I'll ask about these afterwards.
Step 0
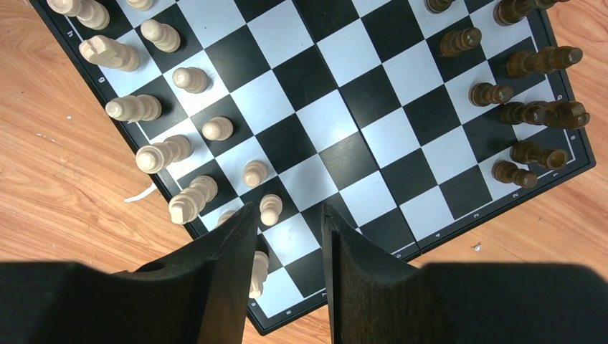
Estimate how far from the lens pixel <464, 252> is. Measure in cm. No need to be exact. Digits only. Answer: 25
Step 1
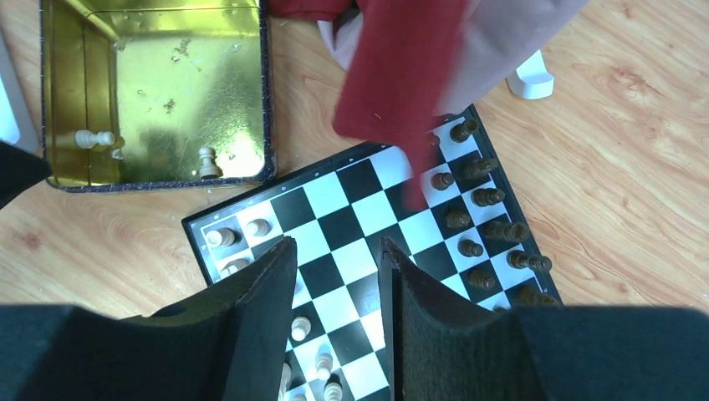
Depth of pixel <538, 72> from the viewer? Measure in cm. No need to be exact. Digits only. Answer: 33
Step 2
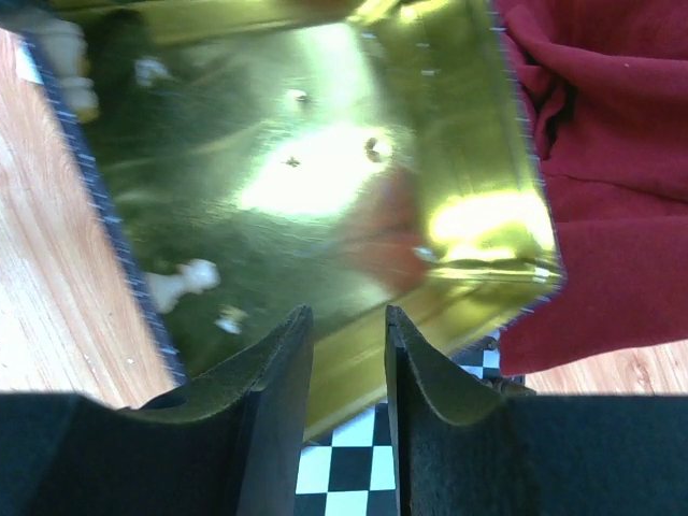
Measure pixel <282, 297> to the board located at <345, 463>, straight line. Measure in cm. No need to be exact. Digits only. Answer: 19
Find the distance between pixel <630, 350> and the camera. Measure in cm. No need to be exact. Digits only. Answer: 47
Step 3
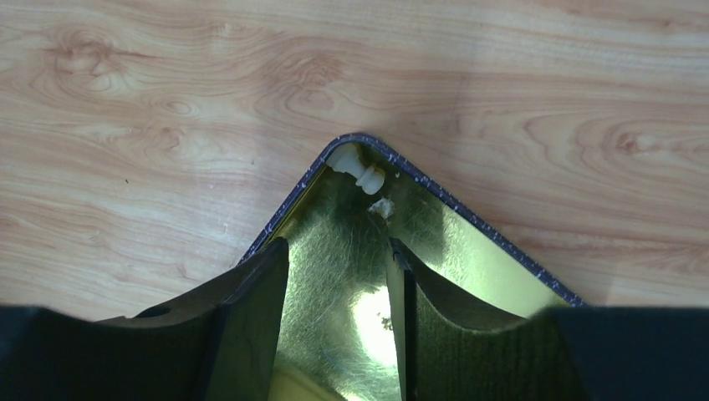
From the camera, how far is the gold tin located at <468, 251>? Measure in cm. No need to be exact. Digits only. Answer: 18
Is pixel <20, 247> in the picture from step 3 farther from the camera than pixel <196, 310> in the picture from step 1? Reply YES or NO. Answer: YES
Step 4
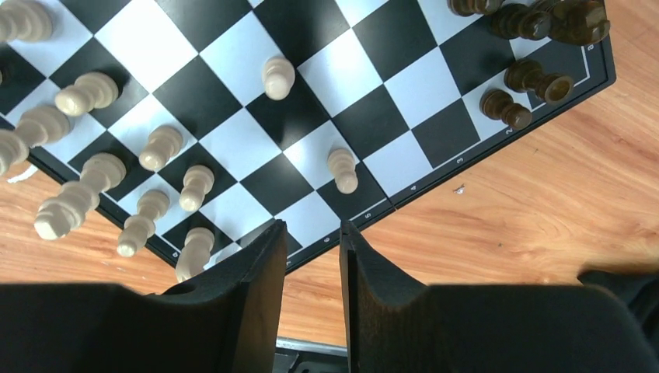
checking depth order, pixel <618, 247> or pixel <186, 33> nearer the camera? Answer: pixel <186, 33>
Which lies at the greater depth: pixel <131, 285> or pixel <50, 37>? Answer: pixel <131, 285>
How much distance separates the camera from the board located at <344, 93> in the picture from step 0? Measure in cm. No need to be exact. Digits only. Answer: 20
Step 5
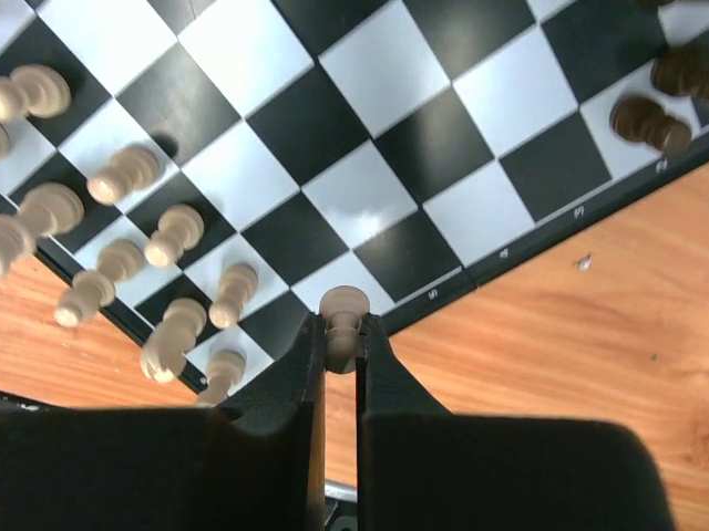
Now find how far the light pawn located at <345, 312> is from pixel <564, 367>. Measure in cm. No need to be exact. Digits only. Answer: 15
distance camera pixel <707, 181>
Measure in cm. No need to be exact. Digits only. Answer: 19
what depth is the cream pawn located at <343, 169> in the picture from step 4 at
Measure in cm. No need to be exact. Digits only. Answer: 17
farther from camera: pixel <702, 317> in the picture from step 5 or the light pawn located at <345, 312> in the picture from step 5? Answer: pixel <702, 317> in the picture from step 5
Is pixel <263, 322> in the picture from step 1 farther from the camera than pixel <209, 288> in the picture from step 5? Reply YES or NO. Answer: NO
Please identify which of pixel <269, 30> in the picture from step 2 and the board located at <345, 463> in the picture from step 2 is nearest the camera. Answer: pixel <269, 30> in the picture from step 2
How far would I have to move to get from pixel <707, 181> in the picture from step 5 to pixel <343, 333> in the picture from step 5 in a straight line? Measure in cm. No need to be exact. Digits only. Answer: 17
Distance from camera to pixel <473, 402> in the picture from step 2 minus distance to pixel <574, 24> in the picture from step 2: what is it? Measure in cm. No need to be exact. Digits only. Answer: -32
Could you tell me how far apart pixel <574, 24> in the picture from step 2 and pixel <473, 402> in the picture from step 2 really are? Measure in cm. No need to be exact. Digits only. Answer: 43
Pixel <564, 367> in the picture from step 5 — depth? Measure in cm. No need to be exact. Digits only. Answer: 24
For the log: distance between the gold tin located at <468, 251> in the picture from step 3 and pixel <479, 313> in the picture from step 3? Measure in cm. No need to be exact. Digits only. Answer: 12
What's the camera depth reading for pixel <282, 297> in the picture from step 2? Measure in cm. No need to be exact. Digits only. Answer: 20
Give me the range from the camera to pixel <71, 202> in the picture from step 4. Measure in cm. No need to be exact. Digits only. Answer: 14
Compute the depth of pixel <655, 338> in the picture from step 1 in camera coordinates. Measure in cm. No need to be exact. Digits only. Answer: 3
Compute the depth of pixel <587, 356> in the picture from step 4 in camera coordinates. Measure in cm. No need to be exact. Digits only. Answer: 3
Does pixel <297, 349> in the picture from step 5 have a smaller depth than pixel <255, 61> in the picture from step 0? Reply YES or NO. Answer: YES
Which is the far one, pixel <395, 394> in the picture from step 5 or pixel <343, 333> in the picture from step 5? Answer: pixel <343, 333> in the picture from step 5
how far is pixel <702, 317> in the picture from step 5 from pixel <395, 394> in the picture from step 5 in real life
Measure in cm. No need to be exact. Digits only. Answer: 21
